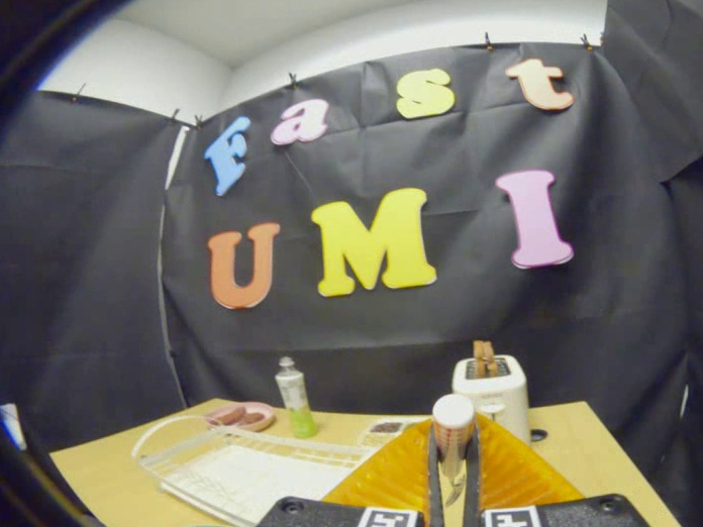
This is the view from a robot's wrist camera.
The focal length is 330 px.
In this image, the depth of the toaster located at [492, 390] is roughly 43.0 cm.
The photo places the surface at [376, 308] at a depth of 87.5 cm.
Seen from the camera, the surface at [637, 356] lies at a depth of 57.2 cm.
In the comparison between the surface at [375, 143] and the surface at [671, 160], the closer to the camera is the surface at [671, 160].
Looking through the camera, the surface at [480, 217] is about 80.5 cm away.
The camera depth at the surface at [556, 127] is 74.1 cm.
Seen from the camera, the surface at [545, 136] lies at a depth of 75.5 cm.
